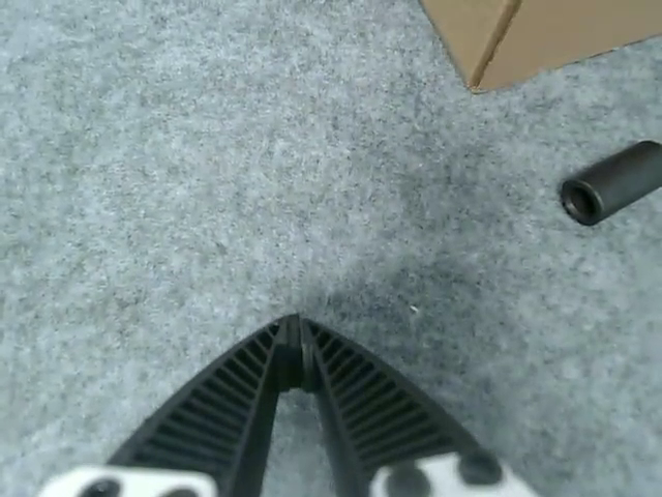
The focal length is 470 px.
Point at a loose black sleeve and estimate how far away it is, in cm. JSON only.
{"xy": [612, 181], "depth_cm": 15.8}
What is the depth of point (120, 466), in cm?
7.7
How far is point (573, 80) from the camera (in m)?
0.189
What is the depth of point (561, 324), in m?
0.160
